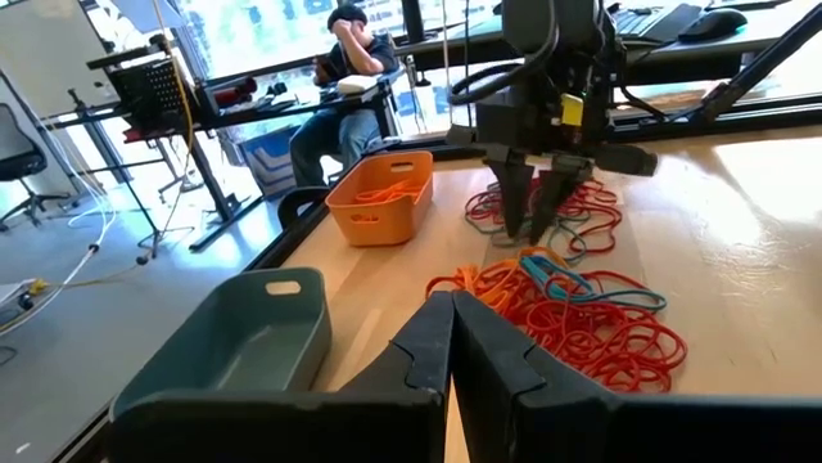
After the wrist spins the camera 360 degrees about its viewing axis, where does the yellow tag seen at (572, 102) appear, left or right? Right
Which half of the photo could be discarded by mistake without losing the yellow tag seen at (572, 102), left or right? Left
